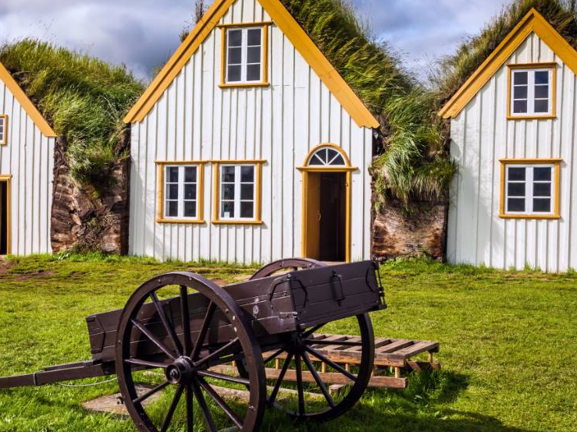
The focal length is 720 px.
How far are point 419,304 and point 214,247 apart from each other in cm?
692

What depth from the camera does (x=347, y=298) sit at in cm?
436

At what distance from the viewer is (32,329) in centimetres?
872

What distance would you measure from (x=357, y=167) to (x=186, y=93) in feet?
14.8

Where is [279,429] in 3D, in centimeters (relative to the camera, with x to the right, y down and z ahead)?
(-6, 147, 498)

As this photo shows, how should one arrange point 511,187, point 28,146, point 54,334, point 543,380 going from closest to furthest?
point 543,380
point 54,334
point 511,187
point 28,146

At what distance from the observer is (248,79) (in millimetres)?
16307

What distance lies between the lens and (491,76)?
1501cm

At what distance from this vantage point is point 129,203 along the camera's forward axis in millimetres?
17297

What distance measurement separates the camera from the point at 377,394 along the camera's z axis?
5832mm

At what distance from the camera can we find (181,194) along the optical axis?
16.8 metres

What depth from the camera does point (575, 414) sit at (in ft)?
17.8

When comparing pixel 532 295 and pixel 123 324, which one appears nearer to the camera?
pixel 123 324

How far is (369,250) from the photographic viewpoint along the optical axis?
599 inches

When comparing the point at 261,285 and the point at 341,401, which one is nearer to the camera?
the point at 261,285

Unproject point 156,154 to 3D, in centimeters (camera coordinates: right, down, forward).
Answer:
(-309, -146, 1701)

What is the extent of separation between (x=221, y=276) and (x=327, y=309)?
33.6 ft

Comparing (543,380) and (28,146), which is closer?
(543,380)

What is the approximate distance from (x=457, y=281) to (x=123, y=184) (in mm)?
8246

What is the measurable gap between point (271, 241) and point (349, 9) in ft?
19.2

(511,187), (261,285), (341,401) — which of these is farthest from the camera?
(511,187)

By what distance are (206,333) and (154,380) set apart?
7.53ft

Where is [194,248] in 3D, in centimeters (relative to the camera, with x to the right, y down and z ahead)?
(-217, 74, 1666)
